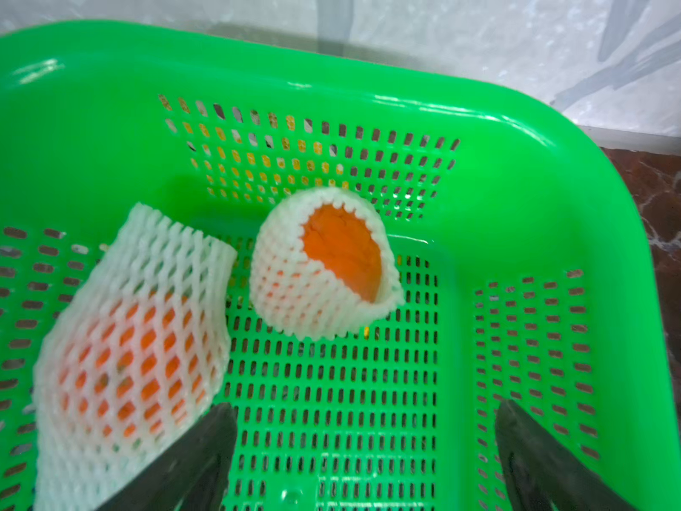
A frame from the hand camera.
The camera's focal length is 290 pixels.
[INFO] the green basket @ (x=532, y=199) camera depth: 123mm
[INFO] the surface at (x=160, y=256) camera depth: 132mm
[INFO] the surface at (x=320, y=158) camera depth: 141mm
